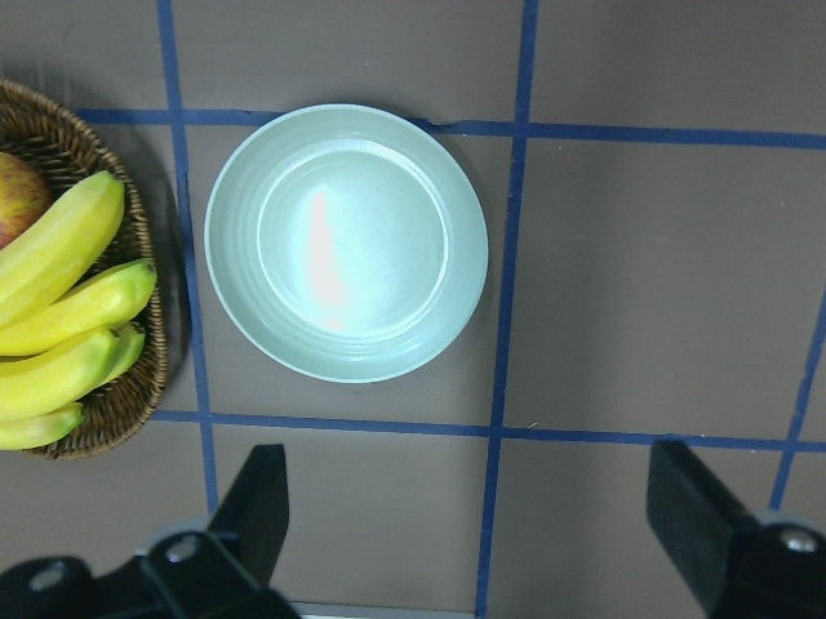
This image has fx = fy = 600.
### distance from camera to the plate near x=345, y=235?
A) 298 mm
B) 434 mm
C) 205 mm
B

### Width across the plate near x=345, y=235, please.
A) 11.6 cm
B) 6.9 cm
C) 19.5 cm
C

